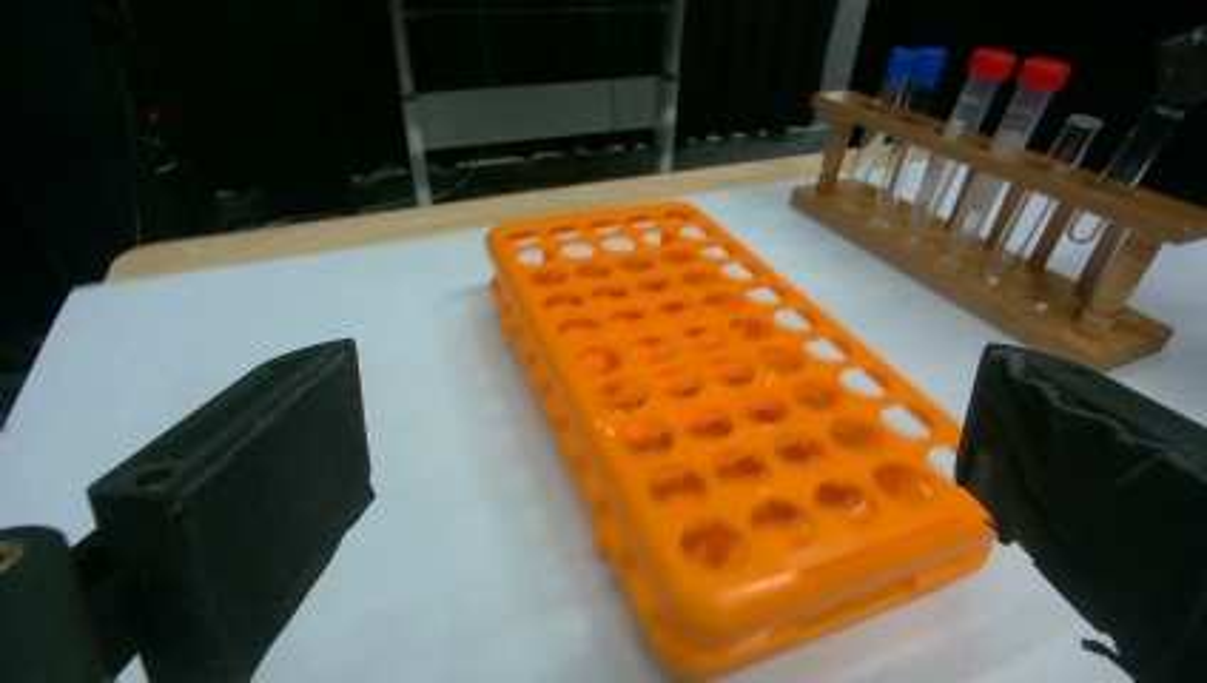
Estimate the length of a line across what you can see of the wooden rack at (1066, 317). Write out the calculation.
Physical span ≈ 21.6 cm
Edge pixels: (817, 177), (1138, 284)
Span in pixels = √((1138 - 817)² + (284 - 177)²) = 338 px
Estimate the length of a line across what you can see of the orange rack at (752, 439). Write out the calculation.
Physical span ≈ 12.7 cm
Edge pixels: (570, 471), (859, 344)
Span in pixels = √((859 - 570)² + (471 - 344)²) = 316 px
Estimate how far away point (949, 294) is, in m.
0.376
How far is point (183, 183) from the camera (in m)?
1.542
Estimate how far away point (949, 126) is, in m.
0.367
